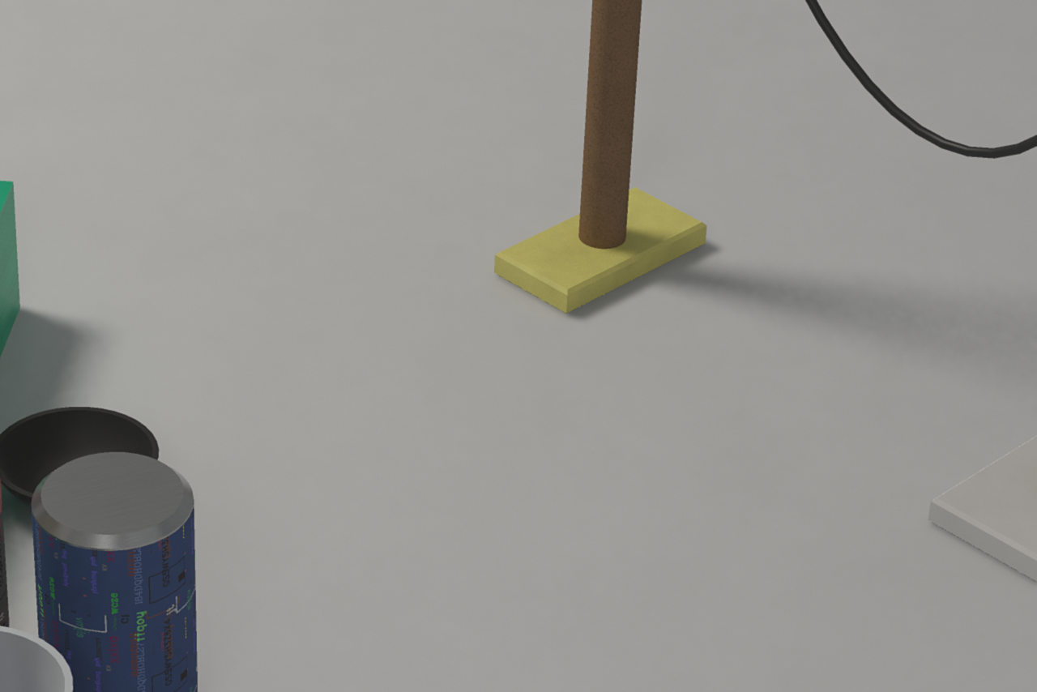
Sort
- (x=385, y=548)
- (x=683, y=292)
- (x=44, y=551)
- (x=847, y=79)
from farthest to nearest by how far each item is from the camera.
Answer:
(x=847, y=79) → (x=683, y=292) → (x=385, y=548) → (x=44, y=551)

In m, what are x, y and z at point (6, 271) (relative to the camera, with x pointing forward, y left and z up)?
(1.590, 0.258, 0.038)

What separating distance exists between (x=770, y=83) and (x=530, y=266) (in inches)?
11.07

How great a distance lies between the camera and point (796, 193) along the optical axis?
5.782 feet

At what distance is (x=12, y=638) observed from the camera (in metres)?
1.26

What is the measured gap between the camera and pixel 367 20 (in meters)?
1.92

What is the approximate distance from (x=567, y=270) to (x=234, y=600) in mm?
312

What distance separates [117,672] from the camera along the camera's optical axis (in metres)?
1.30

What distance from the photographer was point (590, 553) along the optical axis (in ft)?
4.83

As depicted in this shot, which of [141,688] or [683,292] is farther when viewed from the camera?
[683,292]

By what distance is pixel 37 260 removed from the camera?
5.481 ft

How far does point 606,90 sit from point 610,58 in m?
0.02

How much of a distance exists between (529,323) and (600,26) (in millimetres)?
159

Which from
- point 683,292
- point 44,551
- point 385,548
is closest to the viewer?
point 44,551

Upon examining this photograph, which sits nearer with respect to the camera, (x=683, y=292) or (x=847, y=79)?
(x=683, y=292)

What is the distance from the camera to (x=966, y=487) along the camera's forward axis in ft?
4.93

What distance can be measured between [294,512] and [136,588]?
0.22 meters

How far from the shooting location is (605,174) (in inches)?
64.95

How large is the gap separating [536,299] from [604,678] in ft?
1.03

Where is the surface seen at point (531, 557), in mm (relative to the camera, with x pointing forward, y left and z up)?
(1469, -6, -98)

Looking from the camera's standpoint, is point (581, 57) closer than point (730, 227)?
No

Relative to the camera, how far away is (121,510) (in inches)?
50.42

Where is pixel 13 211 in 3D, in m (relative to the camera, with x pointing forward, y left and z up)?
(1.596, 0.255, 0.068)
